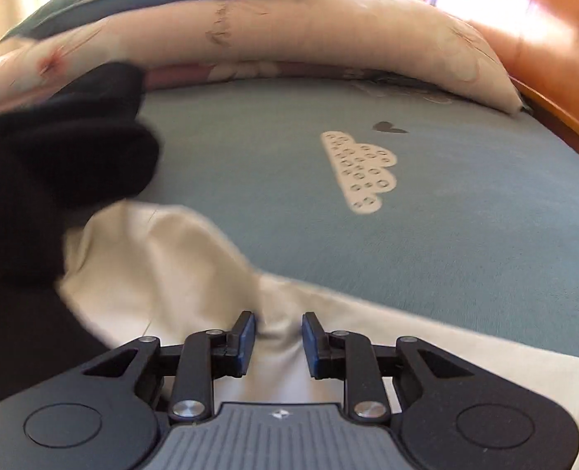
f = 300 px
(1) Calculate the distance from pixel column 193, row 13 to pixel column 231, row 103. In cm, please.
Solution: 18.9 cm
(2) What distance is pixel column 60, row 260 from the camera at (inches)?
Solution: 6.4 in
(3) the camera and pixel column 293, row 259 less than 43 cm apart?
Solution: yes
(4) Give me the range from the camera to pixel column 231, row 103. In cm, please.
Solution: 39.3 cm
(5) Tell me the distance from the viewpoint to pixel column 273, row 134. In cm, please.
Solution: 31.8 cm
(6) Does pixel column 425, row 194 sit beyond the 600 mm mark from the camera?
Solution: no
